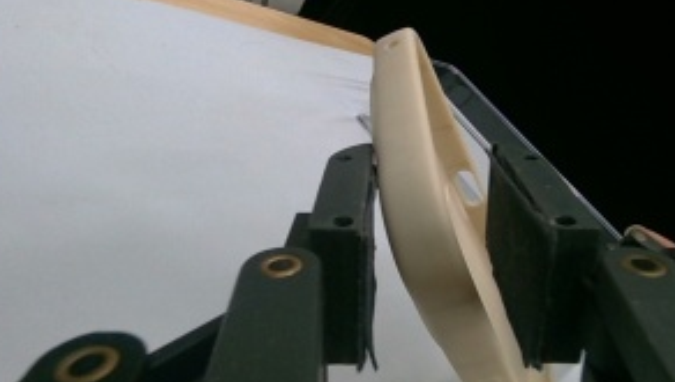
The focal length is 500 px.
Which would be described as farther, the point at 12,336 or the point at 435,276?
the point at 12,336

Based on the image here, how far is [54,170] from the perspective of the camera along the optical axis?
241 mm

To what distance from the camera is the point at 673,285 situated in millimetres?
62

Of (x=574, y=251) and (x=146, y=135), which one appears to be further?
(x=146, y=135)

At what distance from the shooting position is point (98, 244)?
0.739ft

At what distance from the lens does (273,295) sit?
6.4 cm

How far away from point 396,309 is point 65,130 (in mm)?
201

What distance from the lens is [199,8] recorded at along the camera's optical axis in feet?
1.61

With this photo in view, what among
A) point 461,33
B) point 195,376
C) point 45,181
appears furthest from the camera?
point 461,33

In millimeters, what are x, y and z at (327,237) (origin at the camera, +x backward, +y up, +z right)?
(-77, -7, -1)

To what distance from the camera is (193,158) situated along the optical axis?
0.30m

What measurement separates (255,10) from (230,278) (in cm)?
39.9

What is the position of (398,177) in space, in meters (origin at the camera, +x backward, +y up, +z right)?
(-0.093, 0.003, 0.012)

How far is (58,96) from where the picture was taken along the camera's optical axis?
10.86 inches

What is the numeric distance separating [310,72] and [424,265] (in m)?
0.41

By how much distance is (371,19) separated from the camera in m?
1.51

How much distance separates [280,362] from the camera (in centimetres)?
5.3

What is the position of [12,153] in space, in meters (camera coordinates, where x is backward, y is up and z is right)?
(-0.235, 0.017, -0.144)

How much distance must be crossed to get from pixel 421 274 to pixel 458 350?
0.02 m

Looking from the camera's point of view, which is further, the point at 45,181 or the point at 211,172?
the point at 211,172

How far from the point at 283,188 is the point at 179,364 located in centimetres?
26.0

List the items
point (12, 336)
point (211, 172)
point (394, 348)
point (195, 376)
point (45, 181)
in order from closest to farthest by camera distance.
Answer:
point (195, 376) → point (12, 336) → point (45, 181) → point (394, 348) → point (211, 172)

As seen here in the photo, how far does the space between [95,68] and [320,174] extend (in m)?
0.15
